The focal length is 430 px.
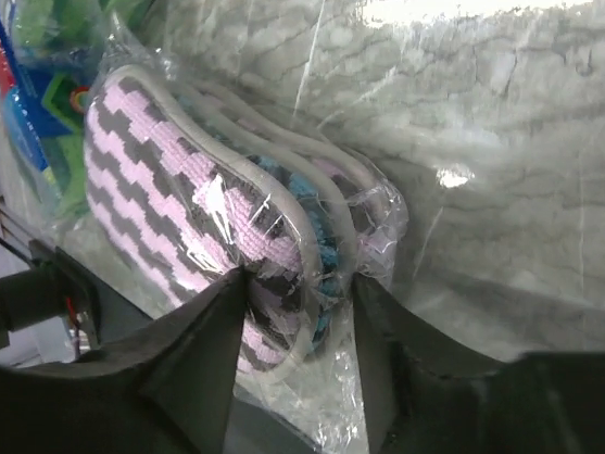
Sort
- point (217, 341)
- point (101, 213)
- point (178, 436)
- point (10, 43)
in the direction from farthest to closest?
point (10, 43)
point (101, 213)
point (217, 341)
point (178, 436)

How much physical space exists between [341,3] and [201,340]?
128 mm

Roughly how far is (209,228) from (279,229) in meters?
0.031

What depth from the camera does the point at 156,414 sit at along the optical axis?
6.4 centimetres

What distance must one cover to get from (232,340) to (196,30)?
16.9 cm

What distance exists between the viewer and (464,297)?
0.488 ft

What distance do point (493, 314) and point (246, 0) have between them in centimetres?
16.2

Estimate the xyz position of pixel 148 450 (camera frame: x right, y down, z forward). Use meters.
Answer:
(-0.023, 0.033, 0.064)

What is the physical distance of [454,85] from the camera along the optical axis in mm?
132

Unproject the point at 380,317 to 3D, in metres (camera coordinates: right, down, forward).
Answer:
(0.018, 0.021, 0.097)

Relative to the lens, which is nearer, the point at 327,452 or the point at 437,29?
the point at 437,29

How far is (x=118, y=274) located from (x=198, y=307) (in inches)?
12.43

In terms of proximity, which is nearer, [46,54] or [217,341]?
[217,341]

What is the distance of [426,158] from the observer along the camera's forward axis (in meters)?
0.145

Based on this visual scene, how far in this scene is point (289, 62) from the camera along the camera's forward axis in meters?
0.177

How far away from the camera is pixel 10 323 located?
449mm

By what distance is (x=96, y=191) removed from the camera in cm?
19.5

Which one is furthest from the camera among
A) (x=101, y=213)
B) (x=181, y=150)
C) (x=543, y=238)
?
(x=101, y=213)

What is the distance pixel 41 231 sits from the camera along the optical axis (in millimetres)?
542

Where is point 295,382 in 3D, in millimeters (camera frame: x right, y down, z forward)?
(-4, 86, 236)

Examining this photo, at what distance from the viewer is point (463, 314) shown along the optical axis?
0.496 ft

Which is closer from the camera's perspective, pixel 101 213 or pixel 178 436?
pixel 178 436

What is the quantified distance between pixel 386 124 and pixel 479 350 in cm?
8.7
